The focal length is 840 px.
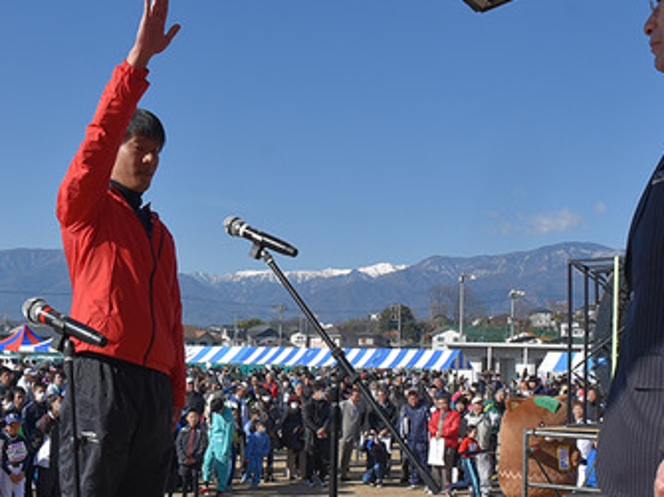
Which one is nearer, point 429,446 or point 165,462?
point 165,462

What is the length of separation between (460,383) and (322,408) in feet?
61.1

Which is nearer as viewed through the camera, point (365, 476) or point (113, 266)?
point (113, 266)

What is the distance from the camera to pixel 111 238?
3.59m

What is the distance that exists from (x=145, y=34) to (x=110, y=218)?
809 mm

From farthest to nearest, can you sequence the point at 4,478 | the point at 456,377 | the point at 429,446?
the point at 456,377
the point at 429,446
the point at 4,478

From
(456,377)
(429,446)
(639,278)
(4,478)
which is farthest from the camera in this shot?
(456,377)

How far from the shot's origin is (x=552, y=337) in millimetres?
70973

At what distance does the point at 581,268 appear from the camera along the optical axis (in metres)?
14.3

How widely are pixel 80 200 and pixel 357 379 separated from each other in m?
1.39

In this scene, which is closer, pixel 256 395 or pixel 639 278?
pixel 639 278

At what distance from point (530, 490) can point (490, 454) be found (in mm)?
3481

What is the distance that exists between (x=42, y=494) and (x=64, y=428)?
9.57 metres

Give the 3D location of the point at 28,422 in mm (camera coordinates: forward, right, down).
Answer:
(12455, -4703, 2701)

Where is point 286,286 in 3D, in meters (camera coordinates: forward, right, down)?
(3.47, -0.19, 0.16)

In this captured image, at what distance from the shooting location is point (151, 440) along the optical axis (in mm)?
3612

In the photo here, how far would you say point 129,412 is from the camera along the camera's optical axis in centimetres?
349

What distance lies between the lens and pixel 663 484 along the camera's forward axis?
1714 mm

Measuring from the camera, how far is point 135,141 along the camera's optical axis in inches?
151

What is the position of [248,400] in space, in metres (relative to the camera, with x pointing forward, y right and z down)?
(21.61, -2.19, 4.01)

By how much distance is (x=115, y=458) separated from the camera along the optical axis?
11.3 feet

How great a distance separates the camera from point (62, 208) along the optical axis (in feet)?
11.5

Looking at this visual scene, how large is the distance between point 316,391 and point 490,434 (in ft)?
22.7
